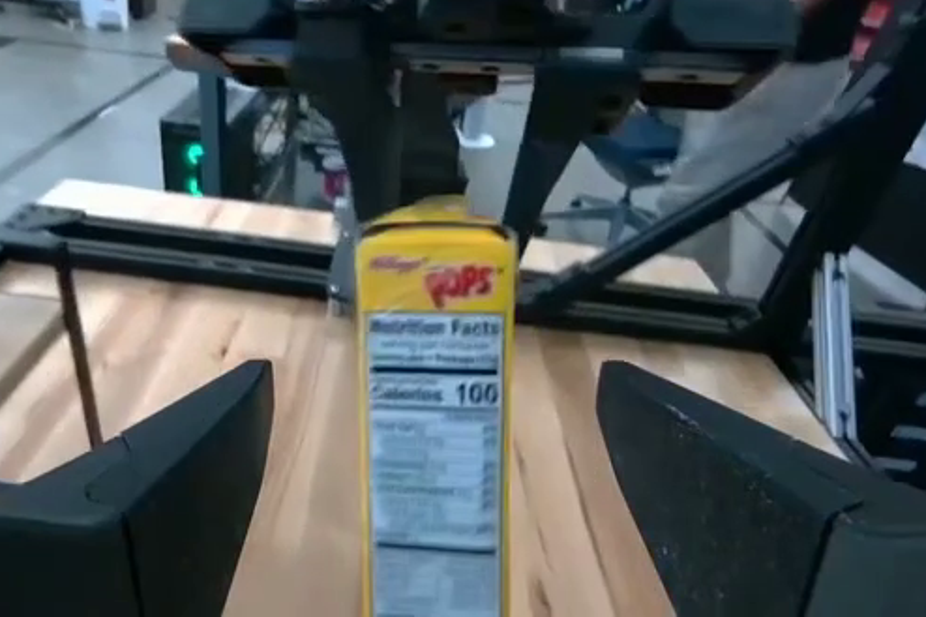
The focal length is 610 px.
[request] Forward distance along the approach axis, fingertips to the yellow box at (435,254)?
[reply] About 53 mm, forward only.
